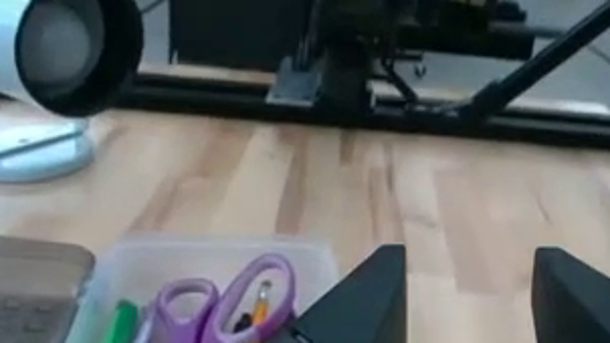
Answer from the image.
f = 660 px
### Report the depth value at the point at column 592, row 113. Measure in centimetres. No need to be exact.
Depth: 73 centimetres.

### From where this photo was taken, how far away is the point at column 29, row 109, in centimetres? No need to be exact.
68 centimetres.

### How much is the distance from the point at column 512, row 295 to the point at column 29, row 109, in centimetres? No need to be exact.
roughly 49 centimetres

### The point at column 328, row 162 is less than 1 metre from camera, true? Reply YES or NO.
YES

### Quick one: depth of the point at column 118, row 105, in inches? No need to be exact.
29 inches.

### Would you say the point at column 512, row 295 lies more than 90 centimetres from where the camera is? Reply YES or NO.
NO

